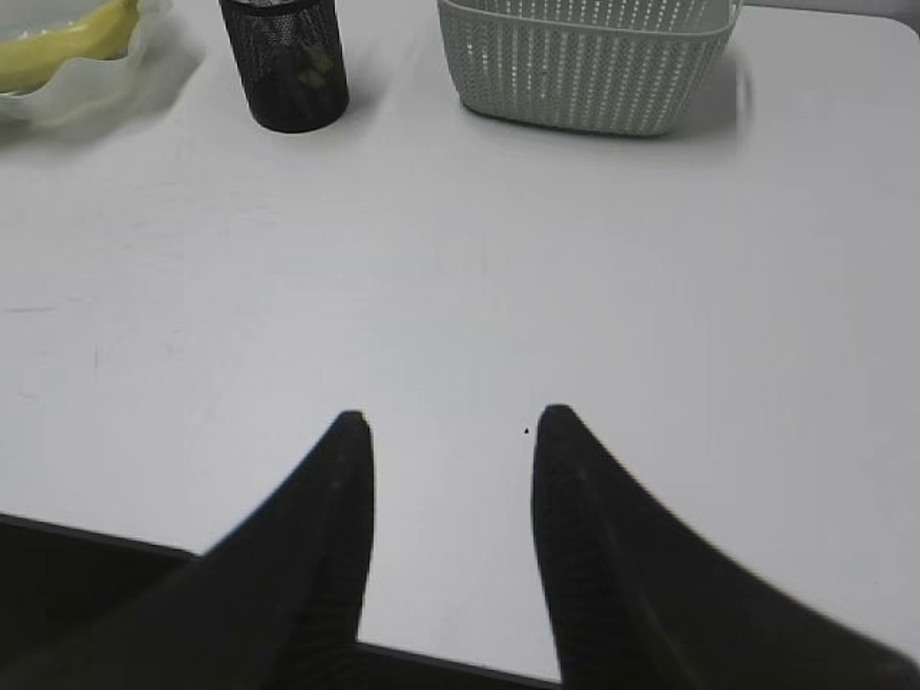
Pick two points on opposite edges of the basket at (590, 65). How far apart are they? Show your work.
True span ≈ 17.0 cm
Edges: (449, 67), (710, 67)
Span in pixels = 710 − 449 = 261 px
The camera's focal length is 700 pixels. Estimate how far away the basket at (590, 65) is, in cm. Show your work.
Depth = focal length × true span ÷ span in pixels = 700 × 17.0 ÷ 261 = 45.6 cm
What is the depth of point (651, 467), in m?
0.344
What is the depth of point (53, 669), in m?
0.056
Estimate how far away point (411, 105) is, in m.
0.523
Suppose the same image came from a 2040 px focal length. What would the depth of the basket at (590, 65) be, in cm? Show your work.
Depth = focal length × true span ÷ span in pixels = 2040 × 17.0 ÷ 261 = 132.9 cm
